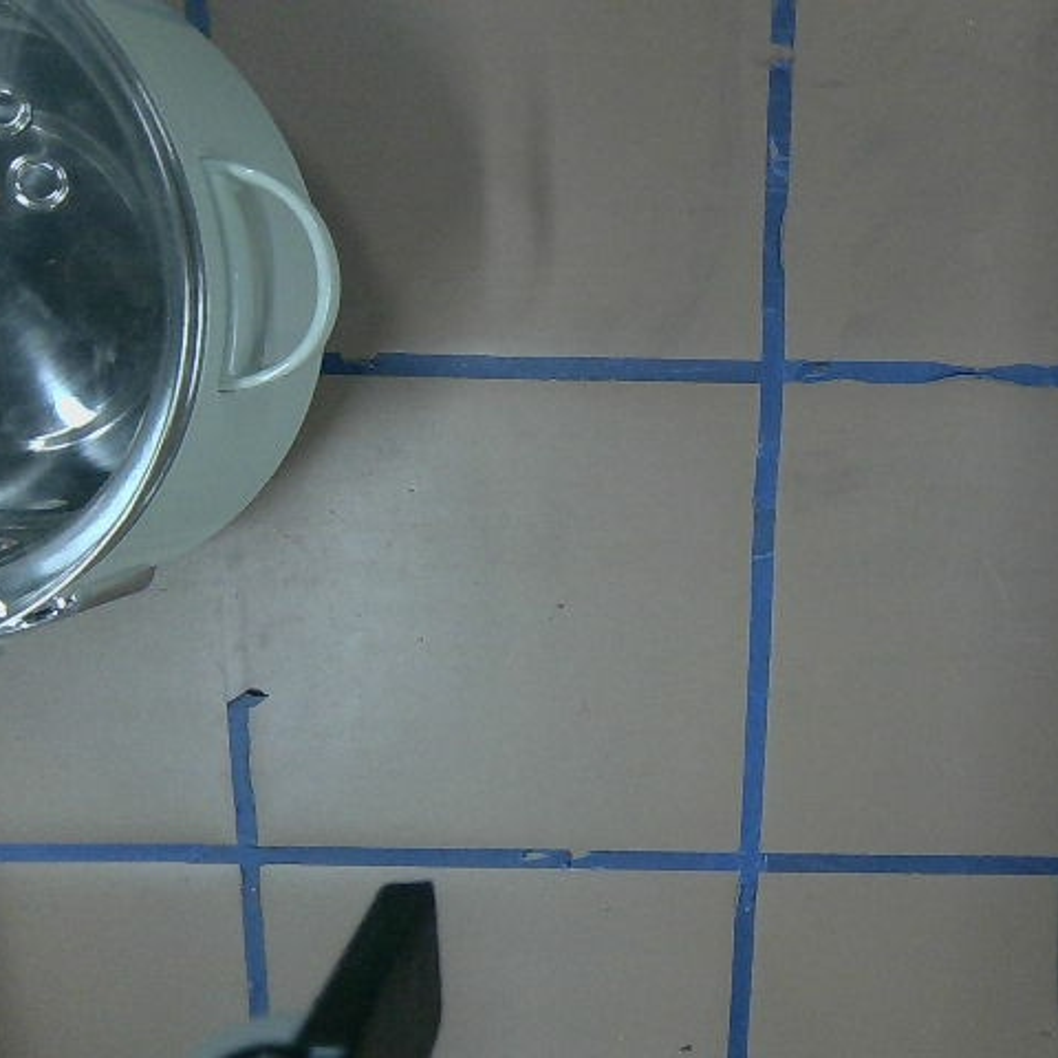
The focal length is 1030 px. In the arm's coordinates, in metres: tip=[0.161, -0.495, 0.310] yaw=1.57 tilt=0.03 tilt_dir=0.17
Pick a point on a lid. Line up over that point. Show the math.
Lid: pixel (76, 247)
Spot straight below the gripper: (689, 558)
Error right in the picture ≈ -0.239 m
Error up in the picture ≈ 0.137 m
Picture right, in the arm's axes = (cos(yaw), sin(yaw)) = (cos(1.57), sin(1.57)) = (0.001, 1.000)
Picture up, in the arm's axes = (-sin(yaw), cos(yaw)) = (-1.000, 0.001)
Move = error right * picture right + error up * picture up = -0.239 * (0.001, 1.000) + 0.137 * (-1.000, 0.001) = (-0.137, -0.239) m
Target = tip + move = (0.161, -0.495) + (-0.137, -0.239) = (0.024, -0.734) m
Length of the move = sqrt((-0.137)^2 + (-0.239)^2) = 0.275 m
Already lined up (within 0.02 m)? 0.275 >= 0.02, so no
